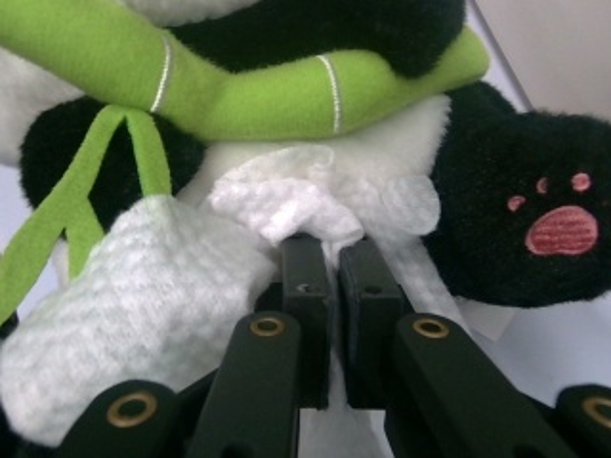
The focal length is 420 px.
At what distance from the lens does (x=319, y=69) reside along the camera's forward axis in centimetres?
11.6

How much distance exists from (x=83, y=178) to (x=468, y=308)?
0.160 metres

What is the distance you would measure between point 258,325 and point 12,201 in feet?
0.717

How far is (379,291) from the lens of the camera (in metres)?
0.078

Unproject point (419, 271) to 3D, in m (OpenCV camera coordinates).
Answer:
(0.029, 0.011, 0.107)

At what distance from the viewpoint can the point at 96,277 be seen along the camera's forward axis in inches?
3.33

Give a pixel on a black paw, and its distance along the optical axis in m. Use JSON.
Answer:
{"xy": [550, 205], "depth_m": 0.114}

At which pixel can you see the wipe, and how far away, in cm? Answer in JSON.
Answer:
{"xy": [163, 287], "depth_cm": 8.2}

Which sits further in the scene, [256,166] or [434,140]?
[434,140]

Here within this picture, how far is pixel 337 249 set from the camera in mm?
98

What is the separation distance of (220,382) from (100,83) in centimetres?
8.5

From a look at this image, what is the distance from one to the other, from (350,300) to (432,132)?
0.230 ft

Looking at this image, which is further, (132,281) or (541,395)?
(541,395)

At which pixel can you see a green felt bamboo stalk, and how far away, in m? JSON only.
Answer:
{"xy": [260, 81], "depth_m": 0.118}

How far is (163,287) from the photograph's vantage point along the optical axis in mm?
82

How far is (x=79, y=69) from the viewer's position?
0.099 meters

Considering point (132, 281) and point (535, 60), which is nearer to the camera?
point (132, 281)

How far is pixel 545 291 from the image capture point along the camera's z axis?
0.122m

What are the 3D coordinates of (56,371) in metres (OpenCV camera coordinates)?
(-0.049, 0.028, 0.079)

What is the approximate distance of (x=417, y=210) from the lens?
0.106 meters
